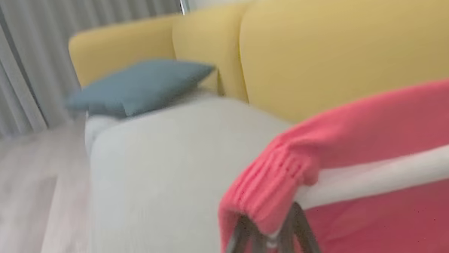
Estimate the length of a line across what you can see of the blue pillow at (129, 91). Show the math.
Real size: about 61.3 cm
Edge pixels: (70, 110), (212, 65)
Apparent size = sqrt((212 - 70)^2 + (110 - 65)^2) = 149 px
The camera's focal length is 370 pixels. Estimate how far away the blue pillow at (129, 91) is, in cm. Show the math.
Depth = focal length * real size / apparent size = 370 * 61.3 / 149 = 152.2 cm
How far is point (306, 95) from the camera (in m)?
1.002
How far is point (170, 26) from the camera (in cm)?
241.9
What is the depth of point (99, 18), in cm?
302.5
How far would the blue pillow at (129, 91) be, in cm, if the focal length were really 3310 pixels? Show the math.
Depth = focal length * real size / apparent size = 3310 * 61.3 / 149 = 1361.8 cm
